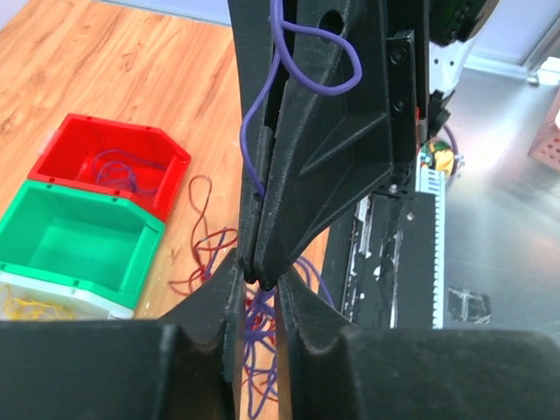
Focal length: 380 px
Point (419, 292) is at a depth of 522 mm.
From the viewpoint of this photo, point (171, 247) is 524 mm away.
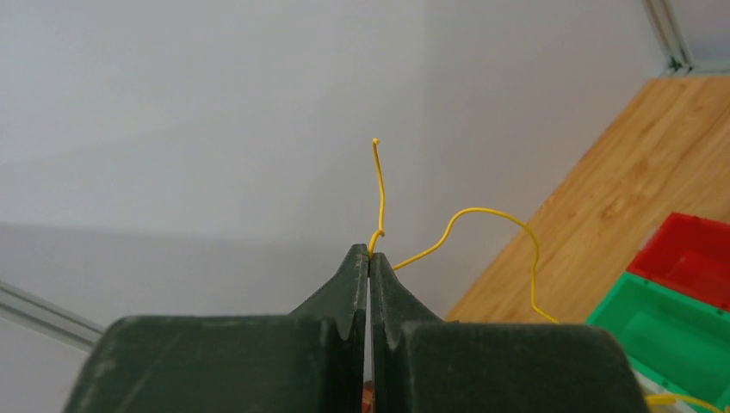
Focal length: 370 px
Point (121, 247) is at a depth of 595 mm.
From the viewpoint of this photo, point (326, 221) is 703 mm away.
